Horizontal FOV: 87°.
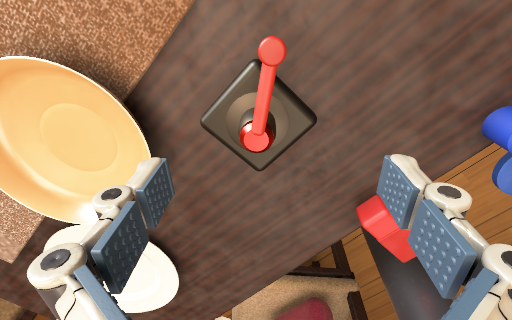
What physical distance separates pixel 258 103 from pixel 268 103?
0.46 inches

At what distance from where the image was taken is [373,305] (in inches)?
73.39

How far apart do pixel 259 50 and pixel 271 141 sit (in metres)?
0.113

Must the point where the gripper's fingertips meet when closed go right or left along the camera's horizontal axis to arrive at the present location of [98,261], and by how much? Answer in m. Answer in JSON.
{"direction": "left", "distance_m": 0.059}

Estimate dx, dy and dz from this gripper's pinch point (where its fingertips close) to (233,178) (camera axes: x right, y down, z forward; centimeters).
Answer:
(-4.7, 2.4, 32.2)

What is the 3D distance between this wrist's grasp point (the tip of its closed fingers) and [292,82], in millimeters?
267

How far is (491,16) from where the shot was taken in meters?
0.328

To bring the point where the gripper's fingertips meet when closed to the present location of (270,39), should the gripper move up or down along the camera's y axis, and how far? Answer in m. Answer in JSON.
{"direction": "up", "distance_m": 0.130}

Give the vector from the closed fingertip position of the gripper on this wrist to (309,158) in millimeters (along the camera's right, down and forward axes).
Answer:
(77, -10, 297)

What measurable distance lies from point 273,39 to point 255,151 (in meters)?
0.137

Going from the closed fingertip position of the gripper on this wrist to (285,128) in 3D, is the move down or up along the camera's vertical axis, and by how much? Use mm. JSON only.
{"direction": "up", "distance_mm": 53}

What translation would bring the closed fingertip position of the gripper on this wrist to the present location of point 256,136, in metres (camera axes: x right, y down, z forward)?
(-0.008, -0.037, 0.203)

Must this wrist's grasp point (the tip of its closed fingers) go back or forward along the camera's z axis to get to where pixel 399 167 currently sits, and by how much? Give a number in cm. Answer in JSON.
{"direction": "back", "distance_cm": 1.9}

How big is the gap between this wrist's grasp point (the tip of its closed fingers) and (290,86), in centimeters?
26.8

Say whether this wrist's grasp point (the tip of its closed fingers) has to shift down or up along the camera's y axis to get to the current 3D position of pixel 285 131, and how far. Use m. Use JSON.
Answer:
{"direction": "up", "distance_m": 0.049}

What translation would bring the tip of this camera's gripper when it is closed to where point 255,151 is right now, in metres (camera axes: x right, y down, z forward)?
(-0.010, -0.018, 0.214)

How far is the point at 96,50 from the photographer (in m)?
0.358

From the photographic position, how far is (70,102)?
0.388 meters

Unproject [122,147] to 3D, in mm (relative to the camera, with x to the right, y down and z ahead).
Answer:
(-206, -19, 420)

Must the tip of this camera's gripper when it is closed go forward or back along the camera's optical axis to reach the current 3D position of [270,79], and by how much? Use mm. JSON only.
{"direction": "forward", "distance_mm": 161}
